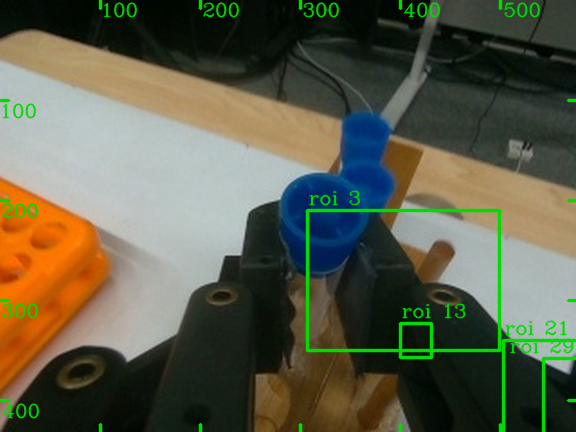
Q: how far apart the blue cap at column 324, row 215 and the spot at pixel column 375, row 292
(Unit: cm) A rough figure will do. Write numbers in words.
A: two centimetres
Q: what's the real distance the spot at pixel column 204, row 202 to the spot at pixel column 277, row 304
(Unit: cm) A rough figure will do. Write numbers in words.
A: twenty-one centimetres
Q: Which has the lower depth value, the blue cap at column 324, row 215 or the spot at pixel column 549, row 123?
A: the blue cap at column 324, row 215
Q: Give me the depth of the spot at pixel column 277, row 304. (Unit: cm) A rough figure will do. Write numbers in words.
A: eight centimetres
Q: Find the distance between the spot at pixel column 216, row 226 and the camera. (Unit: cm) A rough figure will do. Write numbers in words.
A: twenty-six centimetres
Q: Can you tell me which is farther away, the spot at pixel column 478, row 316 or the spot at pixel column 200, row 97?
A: the spot at pixel column 200, row 97
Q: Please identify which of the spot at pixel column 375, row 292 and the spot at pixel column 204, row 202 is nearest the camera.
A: the spot at pixel column 375, row 292
